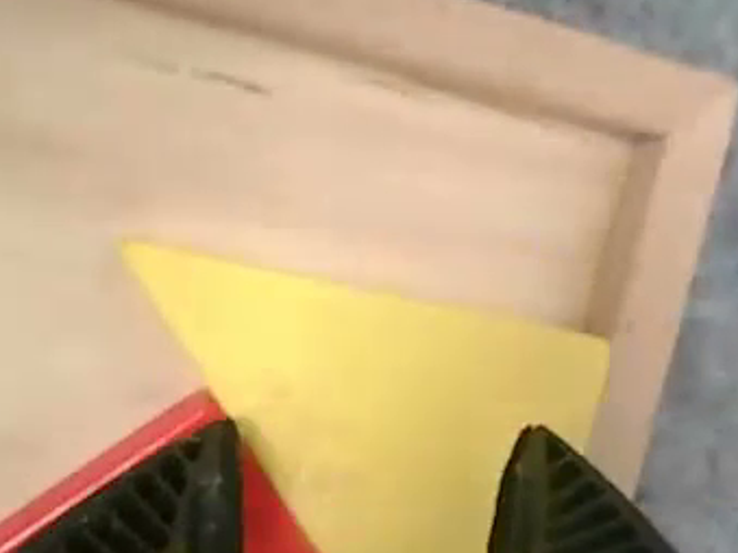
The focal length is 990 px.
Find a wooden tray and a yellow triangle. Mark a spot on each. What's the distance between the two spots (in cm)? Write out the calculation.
Wooden tray: pixel (7, 68), depth ≈ 12.8 cm
Yellow triangle: pixel (379, 408), depth ≈ 14.3 cm
Difference across the image ≈ 6.7 cm
Depth difference = 14.3 - 12.8 = 1.5 cm
Total distance = sqrt(difference across the image^2 + depth difference^2) = sqrt(6.7^2 + 1.5^2) = 6.9 cm
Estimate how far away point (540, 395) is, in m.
0.148
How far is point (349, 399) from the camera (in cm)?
14.1
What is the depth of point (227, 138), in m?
0.135
